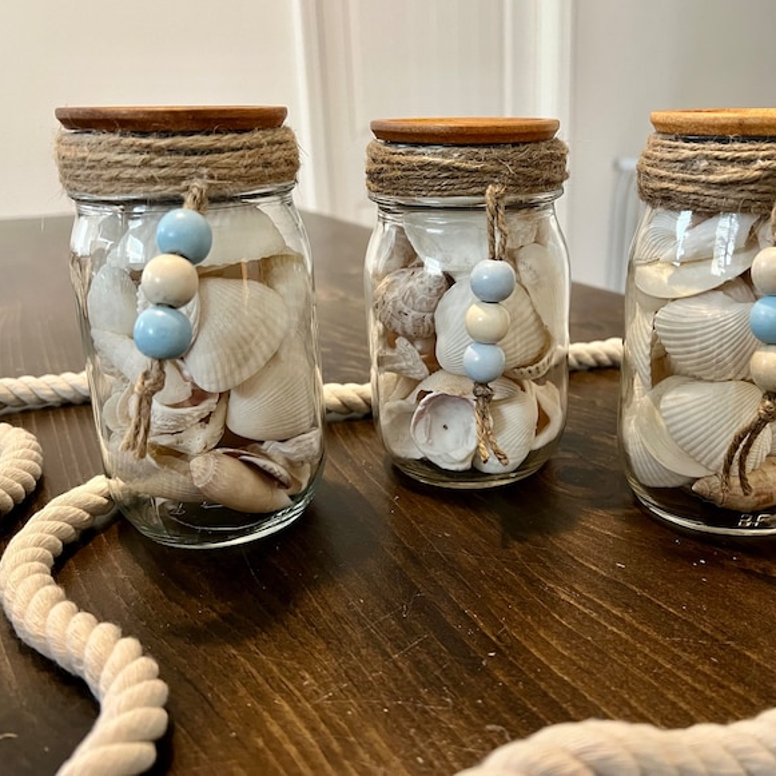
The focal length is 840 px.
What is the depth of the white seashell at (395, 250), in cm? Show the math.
Endpoints: (379, 225), (379, 281)
Actual size ~ 3.2 cm
Size in pixels = 281 - 225 = 56 px
Depth = focal length * actual size / size in pixels = 840 * 3.2 / 56 = 48.0 cm
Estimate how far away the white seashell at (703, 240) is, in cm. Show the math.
Endpoints: (636, 239), (747, 244)
Actual size ~ 5.2 cm
Size in pixels = sqrt((747 - 636)**2 + (244 - 239)**2) = 111 px
Depth = focal length * actual size / size in pixels = 840 * 5.2 / 111 = 39.4 cm
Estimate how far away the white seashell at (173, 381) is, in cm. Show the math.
Endpoints: (172, 361), (172, 405)
Actual size ~ 2.1 cm
Size in pixels = 405 - 361 = 44 px
Depth = focal length * actual size / size in pixels = 840 * 2.1 / 44 = 40.1 cm
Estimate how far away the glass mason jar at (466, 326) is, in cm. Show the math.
Endpoints: (466, 118), (466, 489)
Actual size ~ 20.1 cm
Size in pixels = 489 - 118 = 371 px
Depth = focal length * actual size / size in pixels = 840 * 20.1 / 371 = 45.5 cm
